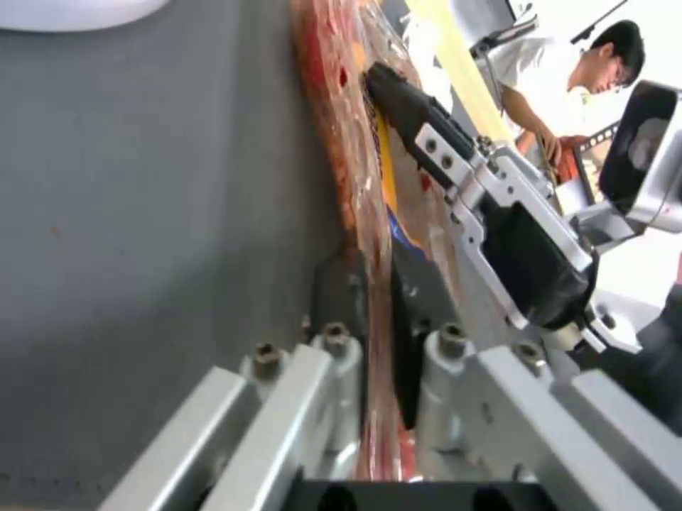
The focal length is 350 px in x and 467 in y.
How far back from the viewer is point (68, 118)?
0.10 meters

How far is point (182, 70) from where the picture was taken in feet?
0.44

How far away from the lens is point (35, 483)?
7.5 cm

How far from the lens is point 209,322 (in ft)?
0.39

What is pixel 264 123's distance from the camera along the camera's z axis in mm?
164

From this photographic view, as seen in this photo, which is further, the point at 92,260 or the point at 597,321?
the point at 597,321

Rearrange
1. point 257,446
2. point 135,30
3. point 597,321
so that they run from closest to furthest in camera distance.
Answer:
1. point 257,446
2. point 135,30
3. point 597,321

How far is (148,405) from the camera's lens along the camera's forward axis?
0.320ft

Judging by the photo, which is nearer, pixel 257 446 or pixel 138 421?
pixel 257 446

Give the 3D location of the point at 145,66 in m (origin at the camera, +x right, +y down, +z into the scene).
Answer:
(-0.070, -0.052, 0.124)

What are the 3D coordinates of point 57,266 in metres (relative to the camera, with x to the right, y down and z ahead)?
(-0.075, 0.002, 0.091)

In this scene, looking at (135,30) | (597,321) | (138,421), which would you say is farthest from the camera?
(597,321)

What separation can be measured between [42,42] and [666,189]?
226mm

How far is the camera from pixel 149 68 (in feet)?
0.41

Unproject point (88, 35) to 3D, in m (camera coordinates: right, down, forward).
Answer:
(-0.081, -0.054, 0.110)

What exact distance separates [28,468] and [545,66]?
2.26 m

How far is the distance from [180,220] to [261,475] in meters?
0.08

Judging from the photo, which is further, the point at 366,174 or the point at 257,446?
the point at 366,174

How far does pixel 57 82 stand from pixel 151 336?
0.205 ft

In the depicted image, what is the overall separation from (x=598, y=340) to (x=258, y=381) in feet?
0.49

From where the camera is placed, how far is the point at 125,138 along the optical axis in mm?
112

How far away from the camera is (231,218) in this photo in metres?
0.14

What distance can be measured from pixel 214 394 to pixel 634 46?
8.014 ft
